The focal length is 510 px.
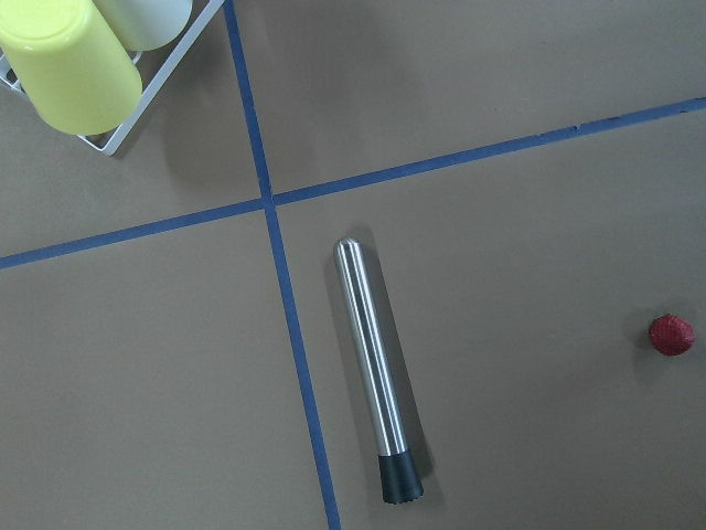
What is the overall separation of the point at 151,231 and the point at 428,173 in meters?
0.242

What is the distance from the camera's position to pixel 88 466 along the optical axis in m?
0.430

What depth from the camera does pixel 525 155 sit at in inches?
16.85

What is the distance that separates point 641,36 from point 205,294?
42.7 centimetres

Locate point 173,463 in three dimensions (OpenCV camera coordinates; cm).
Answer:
(-14.9, 16.2, 42.6)

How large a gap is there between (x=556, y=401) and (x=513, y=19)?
0.321 meters

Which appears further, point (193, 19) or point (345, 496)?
point (193, 19)

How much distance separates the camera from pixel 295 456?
1.378ft

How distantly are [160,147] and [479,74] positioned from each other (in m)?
0.282

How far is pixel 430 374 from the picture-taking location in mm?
418

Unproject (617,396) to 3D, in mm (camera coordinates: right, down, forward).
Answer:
(210, 103, 408)

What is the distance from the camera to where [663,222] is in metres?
0.416

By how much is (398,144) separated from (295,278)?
0.472ft

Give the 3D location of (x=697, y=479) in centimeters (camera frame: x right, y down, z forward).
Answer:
(27.0, 16.6, 39.9)

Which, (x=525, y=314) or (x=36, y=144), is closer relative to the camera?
(x=525, y=314)

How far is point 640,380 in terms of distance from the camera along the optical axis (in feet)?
1.338

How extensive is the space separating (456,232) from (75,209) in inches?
12.99

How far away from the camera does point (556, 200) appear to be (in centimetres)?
42.3

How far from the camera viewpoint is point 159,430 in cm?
42.9

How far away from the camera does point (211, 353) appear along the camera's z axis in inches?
16.97
